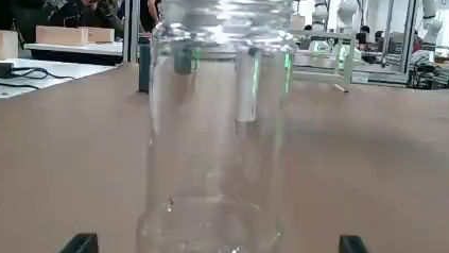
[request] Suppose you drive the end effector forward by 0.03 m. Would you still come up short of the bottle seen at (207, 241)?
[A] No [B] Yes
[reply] [A] No
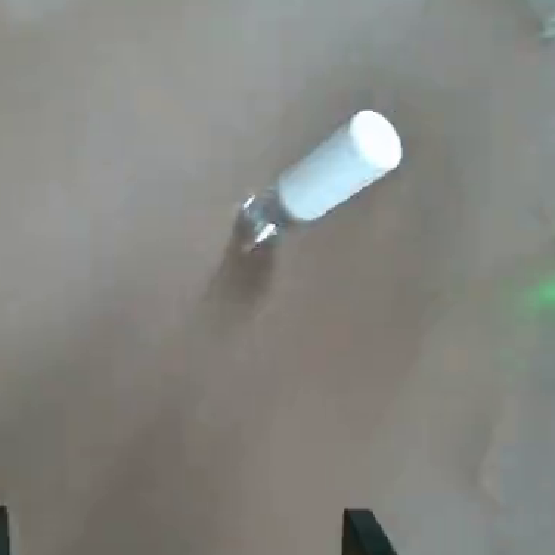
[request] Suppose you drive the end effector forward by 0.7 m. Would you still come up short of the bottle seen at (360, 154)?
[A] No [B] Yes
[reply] [A] No
